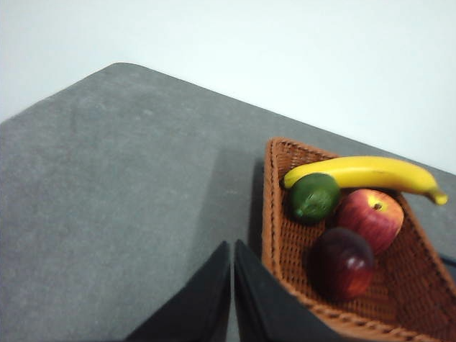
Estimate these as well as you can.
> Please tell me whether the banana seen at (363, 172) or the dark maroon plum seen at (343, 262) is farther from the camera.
The banana.
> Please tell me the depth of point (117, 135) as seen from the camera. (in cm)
46.0 cm.
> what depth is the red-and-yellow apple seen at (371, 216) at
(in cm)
35.0 cm.
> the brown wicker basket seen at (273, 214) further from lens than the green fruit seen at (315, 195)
No.
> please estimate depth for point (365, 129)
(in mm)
747 mm.
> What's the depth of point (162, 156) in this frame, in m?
0.454 m.
